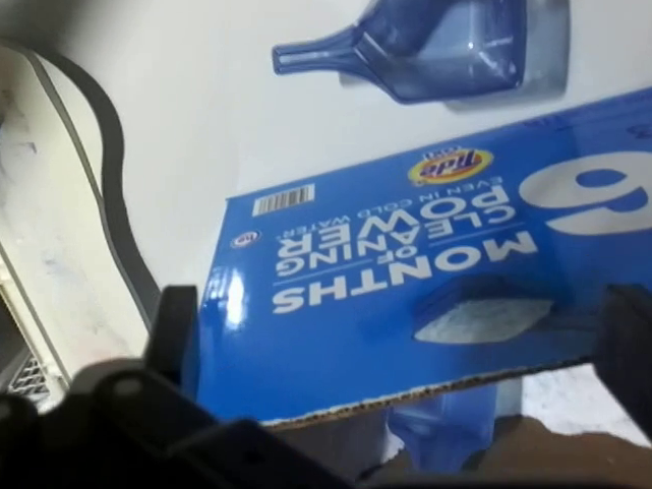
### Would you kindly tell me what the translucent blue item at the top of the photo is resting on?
A white surface.

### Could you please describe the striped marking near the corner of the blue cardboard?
It is a barcode of thin dark lines on a pale background.

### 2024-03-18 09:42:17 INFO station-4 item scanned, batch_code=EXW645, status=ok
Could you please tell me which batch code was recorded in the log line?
EXW645

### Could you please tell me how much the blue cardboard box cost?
Sorry, the photo can't tell.

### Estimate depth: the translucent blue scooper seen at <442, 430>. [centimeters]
42 cm

